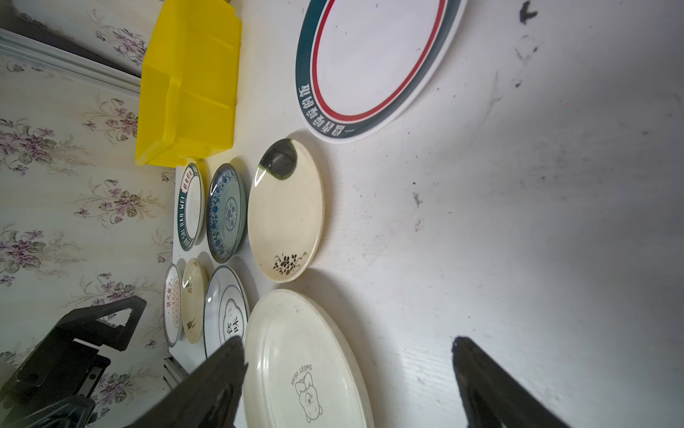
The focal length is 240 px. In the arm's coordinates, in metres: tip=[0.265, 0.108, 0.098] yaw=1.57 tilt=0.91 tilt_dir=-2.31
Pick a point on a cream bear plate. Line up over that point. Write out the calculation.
Cream bear plate: at (302, 385)
Going straight down, the gripper lands at: (438, 301)
Error right in the image ≈ -0.147 m
Error up in the image ≈ -0.105 m
Image right, in the arm's axes = (cos(yaw), sin(yaw)) = (cos(1.57), sin(1.57)) = (0.001, 1.000)
Image up, in the arm's axes = (-sin(yaw), cos(yaw)) = (-1.000, 0.001)
Move = error right × image right + error up × image up = -0.147 × (0.001, 1.000) + (-0.105) × (-1.000, 0.001) = (0.105, -0.147) m
New position = tip + move = (0.265, 0.108) + (0.105, -0.147) = (0.370, -0.039) m
Length of the move = √(0.105² + (-0.147)²) = 0.181 m
Lined up to begin with (within 0.02 m)? 0.181 ≥ 0.02, so no
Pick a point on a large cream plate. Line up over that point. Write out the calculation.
Large cream plate: at (286, 195)
Going straight down, the gripper lands at: (438, 301)
Error right in the image ≈ -0.182 m
Error up in the image ≈ 0.087 m
Image right, in the arm's axes = (cos(yaw), sin(yaw)) = (cos(1.57), sin(1.57)) = (0.001, 1.000)
Image up, in the arm's axes = (-sin(yaw), cos(yaw)) = (-1.000, 0.001)
Move = error right × image right + error up × image up = -0.182 × (0.001, 1.000) + 0.087 × (-1.000, 0.001) = (-0.087, -0.182) m
New position = tip + move = (0.265, 0.108) + (-0.087, -0.182) = (0.178, -0.074) m
Length of the move = √((-0.087)² + (-0.182)²) = 0.202 m
Lined up to begin with (within 0.02 m)? 0.202 ≥ 0.02, so no
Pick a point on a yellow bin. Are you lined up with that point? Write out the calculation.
Yellow bin: at (188, 85)
Going straight down, the gripper lands at: (438, 301)
Error right in the image ≈ -0.333 m
Error up in the image ≈ 0.250 m
Image right, in the arm's axes = (cos(yaw), sin(yaw)) = (cos(1.57), sin(1.57)) = (0.001, 1.000)
Image up, in the arm's axes = (-sin(yaw), cos(yaw)) = (-1.000, 0.001)
Move = error right × image right + error up × image up = -0.333 × (0.001, 1.000) + 0.250 × (-1.000, 0.001) = (-0.250, -0.333) m
New position = tip + move = (0.265, 0.108) + (-0.250, -0.333) = (0.015, -0.225) m
Length of the move = √((-0.250)² + (-0.333)²) = 0.416 m
Lined up (within 0.02 m)? 0.416 ≥ 0.02, so no
